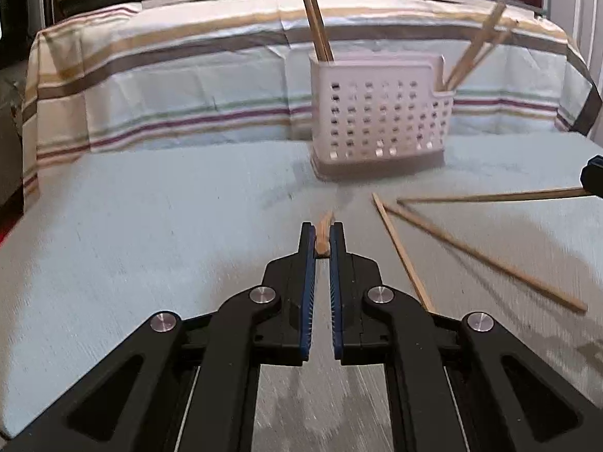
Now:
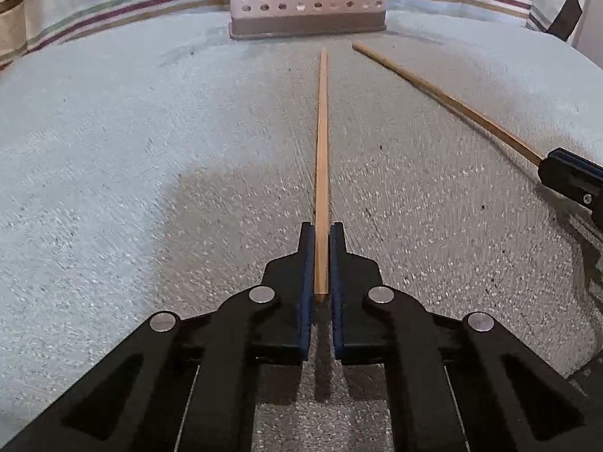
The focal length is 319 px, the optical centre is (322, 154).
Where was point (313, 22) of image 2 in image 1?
[388, 165]
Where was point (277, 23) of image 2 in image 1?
[359, 167]
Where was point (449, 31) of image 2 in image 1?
[494, 157]
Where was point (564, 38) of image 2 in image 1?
[586, 132]
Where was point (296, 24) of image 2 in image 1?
[374, 166]
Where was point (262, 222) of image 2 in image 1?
hidden
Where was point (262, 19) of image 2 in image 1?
[347, 164]
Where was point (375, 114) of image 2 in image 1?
[453, 262]
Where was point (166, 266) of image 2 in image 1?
[335, 391]
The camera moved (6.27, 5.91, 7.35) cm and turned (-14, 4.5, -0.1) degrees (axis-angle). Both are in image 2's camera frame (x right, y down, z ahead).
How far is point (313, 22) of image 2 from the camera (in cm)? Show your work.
Same point in image 1: (388, 165)
Lens distortion: too large to triangulate
Depth by eye: about 32.7 cm
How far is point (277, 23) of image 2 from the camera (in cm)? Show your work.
Same point in image 1: (359, 167)
Lens distortion: too large to triangulate
Depth by eye: about 31.8 cm
